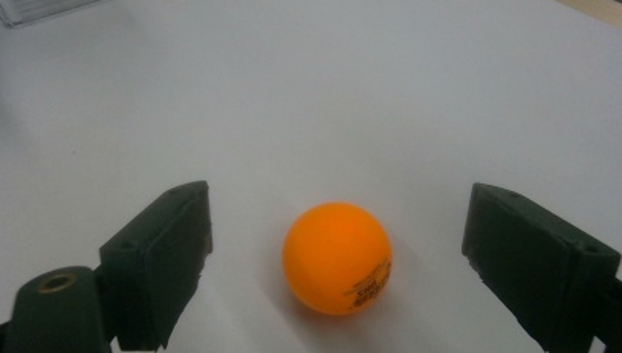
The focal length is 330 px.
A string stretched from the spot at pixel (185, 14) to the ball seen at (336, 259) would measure 9.3 in.
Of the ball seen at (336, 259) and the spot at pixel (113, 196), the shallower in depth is the ball seen at (336, 259).
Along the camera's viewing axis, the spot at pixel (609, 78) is 8.8 in out.
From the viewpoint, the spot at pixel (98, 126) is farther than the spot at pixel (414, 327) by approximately 2.1 in.
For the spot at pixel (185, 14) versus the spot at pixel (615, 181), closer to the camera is the spot at pixel (615, 181).
